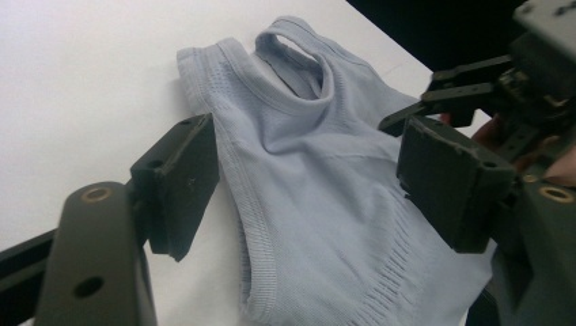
> Camera distance of pixel (x=280, y=143)? Reply in plain English.
Somewhere near 231mm.
> Pixel (x=376, y=213) — depth? Reply in plain English.
Depth: 229mm.
> Can you tell if pixel (x=535, y=48) is more than 100mm away from the camera?
yes
> What's the distance between pixel (x=10, y=226) and pixel (x=535, y=48)? Reply in plain English.
The distance is about 319mm.
